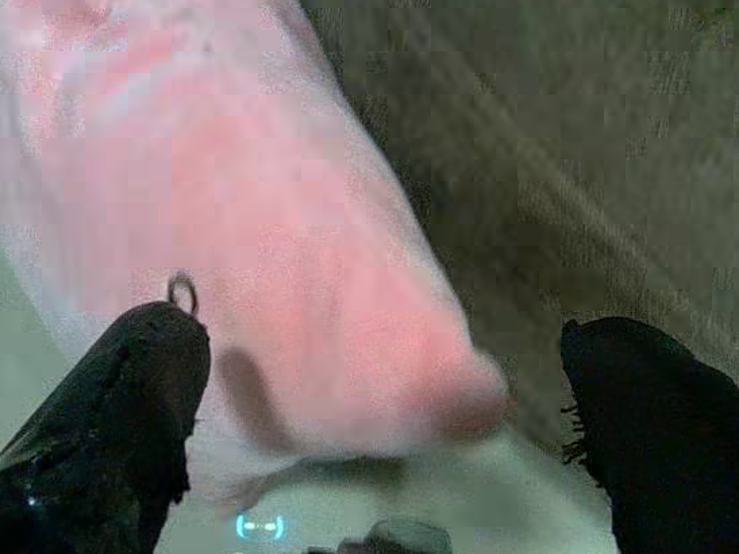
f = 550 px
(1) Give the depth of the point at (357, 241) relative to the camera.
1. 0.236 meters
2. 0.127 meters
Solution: 2.
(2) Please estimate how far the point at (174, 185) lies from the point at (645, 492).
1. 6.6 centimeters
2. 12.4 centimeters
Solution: 2.
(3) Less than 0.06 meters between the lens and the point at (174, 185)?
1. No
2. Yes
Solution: 1.
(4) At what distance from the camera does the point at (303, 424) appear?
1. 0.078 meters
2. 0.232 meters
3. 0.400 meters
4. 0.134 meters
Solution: 4.
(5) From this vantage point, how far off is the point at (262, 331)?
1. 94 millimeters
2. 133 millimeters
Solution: 2.
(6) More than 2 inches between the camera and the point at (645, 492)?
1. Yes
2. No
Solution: 1.
